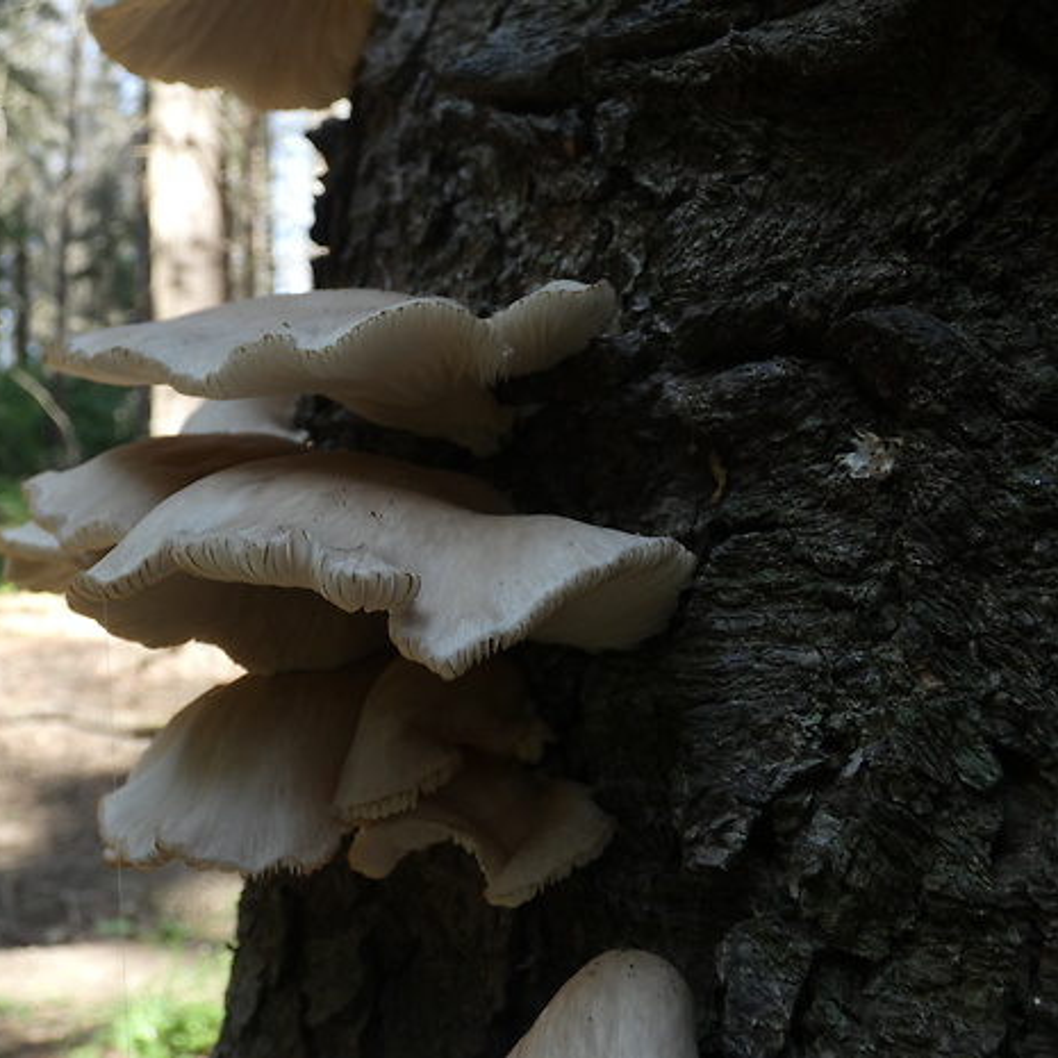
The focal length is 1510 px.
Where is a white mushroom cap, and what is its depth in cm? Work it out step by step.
Location: (374, 569)
Edges: (83, 574), (688, 574)
Span in the image = 688 − 83 = 605 px
True span ≈ 10.1 cm
Distance from the camera = focal length × true span ÷ span in the image = 1510 × 10.1 ÷ 605 = 25.2 cm
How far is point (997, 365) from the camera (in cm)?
24.8
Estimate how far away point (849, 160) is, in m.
0.269
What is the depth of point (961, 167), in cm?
25.4
